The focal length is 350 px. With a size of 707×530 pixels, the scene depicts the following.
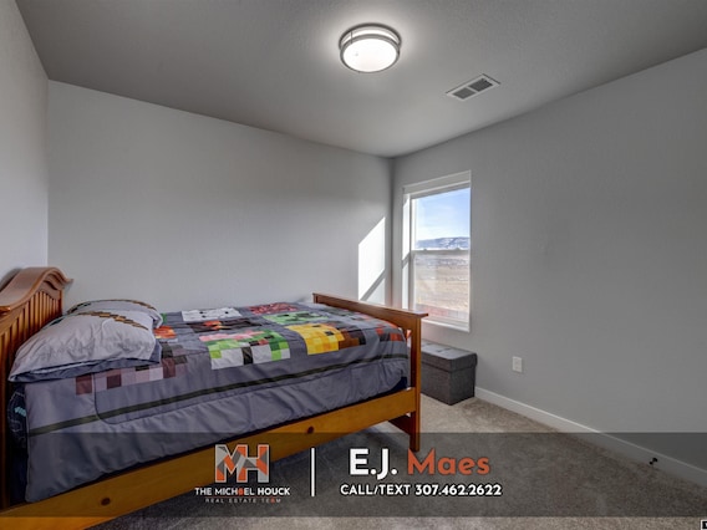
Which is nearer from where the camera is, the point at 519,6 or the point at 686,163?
the point at 519,6

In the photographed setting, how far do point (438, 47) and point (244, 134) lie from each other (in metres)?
1.77

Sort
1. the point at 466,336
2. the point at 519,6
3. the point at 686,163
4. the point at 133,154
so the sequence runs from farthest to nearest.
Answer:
the point at 466,336, the point at 133,154, the point at 686,163, the point at 519,6

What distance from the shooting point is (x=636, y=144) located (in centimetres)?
213

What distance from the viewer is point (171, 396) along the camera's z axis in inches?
56.2

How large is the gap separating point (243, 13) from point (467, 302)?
2700 millimetres

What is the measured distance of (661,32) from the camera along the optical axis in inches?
68.8

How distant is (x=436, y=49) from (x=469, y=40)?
0.17 meters

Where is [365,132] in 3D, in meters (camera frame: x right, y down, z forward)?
(0.10, -1.18, 3.11)

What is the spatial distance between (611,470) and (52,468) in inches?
105

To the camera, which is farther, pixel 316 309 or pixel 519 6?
pixel 316 309

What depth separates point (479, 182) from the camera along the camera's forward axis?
3029 millimetres

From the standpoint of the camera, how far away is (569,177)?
244 centimetres

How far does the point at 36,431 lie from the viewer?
117 centimetres

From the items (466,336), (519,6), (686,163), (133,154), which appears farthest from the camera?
(466,336)

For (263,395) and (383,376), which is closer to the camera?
(263,395)

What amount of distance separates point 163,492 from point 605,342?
2577 millimetres

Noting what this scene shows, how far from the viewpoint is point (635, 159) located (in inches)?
84.2

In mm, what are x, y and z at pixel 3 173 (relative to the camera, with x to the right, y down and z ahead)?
(-1454, -379, 1428)

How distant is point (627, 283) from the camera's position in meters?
2.17

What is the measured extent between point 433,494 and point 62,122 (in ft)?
10.3

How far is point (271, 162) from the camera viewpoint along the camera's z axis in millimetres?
3121

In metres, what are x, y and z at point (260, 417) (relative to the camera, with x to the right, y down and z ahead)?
(-0.43, 0.71, 1.62)
